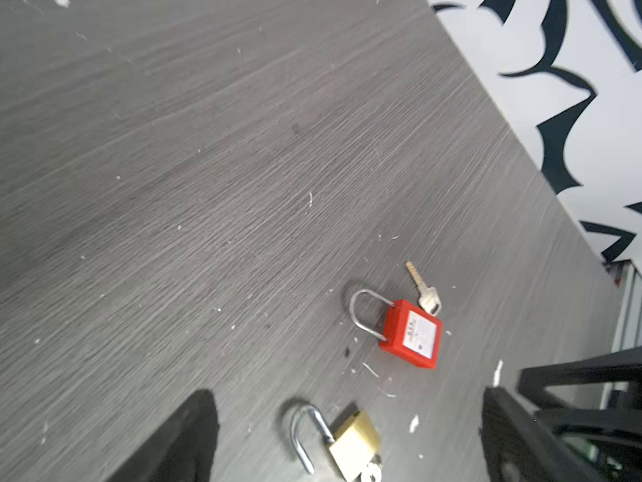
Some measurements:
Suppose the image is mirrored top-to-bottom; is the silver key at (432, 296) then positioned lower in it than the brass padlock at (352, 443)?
yes
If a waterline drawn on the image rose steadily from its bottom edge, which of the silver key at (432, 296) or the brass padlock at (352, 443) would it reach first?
the brass padlock
